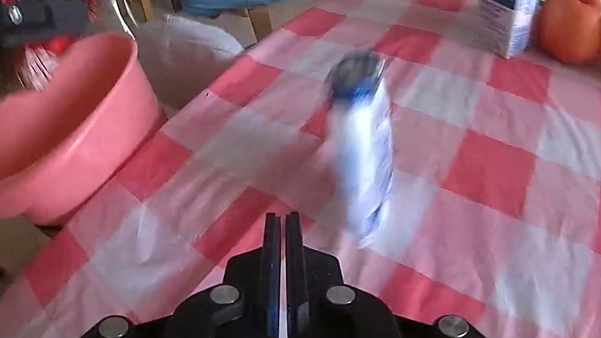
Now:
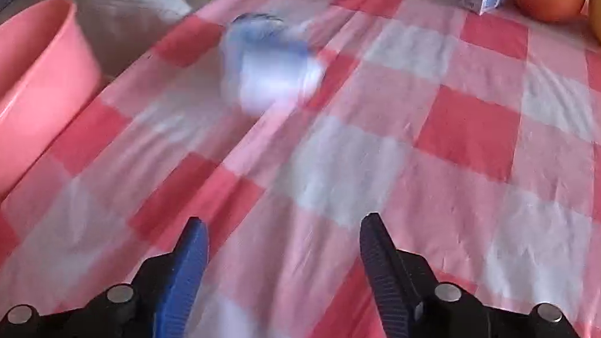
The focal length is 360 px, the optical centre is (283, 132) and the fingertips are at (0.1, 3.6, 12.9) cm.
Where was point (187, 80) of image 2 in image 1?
[243, 119]
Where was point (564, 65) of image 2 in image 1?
[581, 106]
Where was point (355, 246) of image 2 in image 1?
[387, 271]
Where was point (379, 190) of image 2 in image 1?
[409, 223]
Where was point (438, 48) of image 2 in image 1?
[467, 94]
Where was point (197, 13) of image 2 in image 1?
[249, 53]
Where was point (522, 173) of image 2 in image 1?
[533, 210]
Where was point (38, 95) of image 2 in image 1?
[105, 127]
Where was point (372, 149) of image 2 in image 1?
[405, 188]
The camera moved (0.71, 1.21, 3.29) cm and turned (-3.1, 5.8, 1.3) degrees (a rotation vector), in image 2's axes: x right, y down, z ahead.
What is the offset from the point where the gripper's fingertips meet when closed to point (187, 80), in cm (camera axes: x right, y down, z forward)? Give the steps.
Match in image 1: (243, 119)
Lens distortion: too large to triangulate
Depth: about 24.4 cm
Right of the camera: about -6.7 cm
Down from the camera: about -3.7 cm
From the fingertips = (right, down, depth) - fingertips = (-6.7, -3.7, 24.4) - (0.1, 3.6, 12.9) = (-6.8, -7.3, 11.5) cm
If I closed now, would that point be between the fingertips? no
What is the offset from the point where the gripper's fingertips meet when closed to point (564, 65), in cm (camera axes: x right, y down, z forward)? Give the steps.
Match in image 1: (581, 106)
Lens distortion: too large to triangulate
Depth: about 20.6 cm
Right of the camera: about 21.2 cm
Down from the camera: about -5.1 cm
From the fingertips = (right, down, depth) - fingertips = (21.2, -5.1, 20.6) - (0.1, 3.6, 12.9) = (21.1, -8.7, 7.7) cm
If I closed now, would that point be between the fingertips? no
